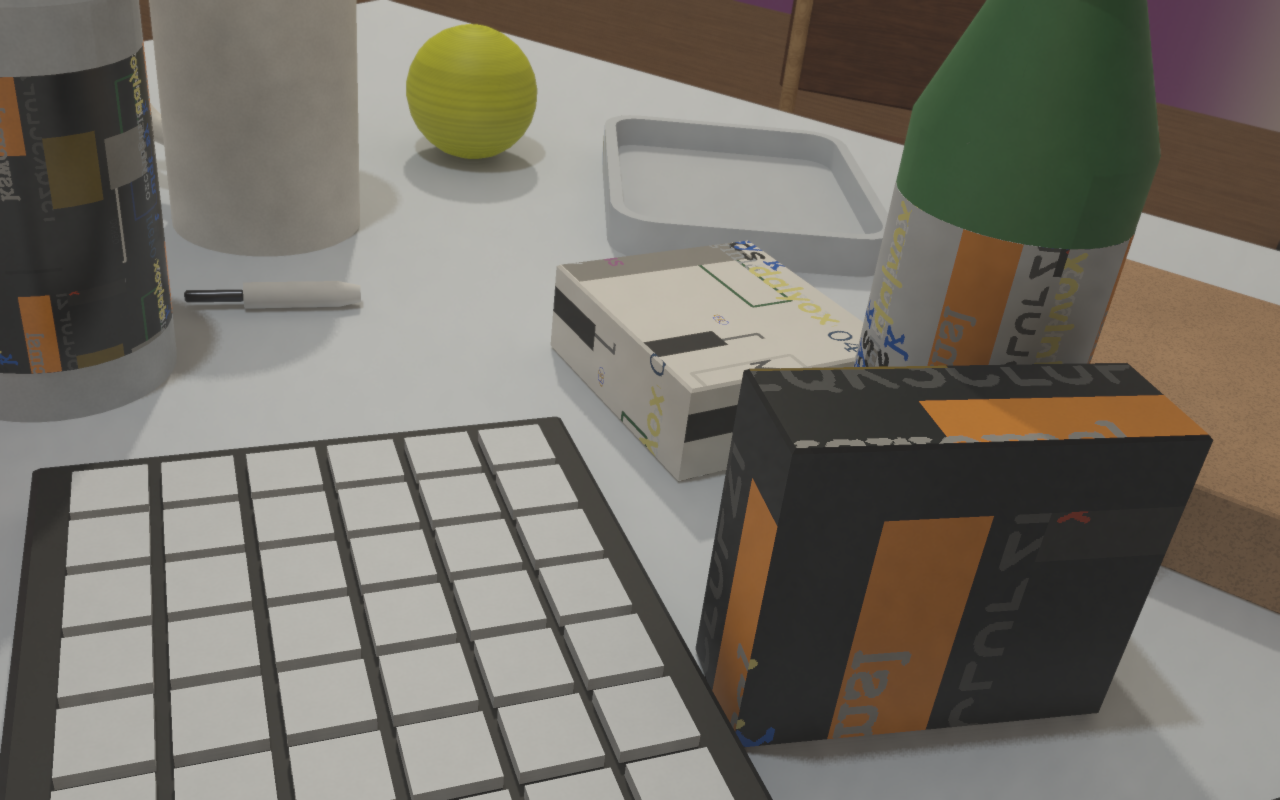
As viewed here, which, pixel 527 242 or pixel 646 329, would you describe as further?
pixel 527 242

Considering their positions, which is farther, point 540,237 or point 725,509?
point 540,237

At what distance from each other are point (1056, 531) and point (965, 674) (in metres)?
0.038

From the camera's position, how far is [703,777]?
8.35 inches

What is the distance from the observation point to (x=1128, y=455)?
8.71 inches

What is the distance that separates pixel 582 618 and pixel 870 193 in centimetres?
30.0

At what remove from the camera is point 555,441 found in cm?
30.8

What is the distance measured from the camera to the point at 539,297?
0.411 metres

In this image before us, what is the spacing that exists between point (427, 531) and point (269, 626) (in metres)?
0.044

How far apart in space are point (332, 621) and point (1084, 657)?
157 mm

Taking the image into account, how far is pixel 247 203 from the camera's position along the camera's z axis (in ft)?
1.329

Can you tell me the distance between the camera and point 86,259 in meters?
0.299

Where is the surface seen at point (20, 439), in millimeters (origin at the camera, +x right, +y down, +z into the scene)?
(-162, 10, 307)

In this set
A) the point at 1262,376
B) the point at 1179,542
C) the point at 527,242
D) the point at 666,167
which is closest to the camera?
the point at 1179,542

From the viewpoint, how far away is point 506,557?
0.852 feet

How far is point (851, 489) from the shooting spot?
0.691ft

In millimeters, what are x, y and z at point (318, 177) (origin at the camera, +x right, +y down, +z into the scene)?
(-113, -78, 412)
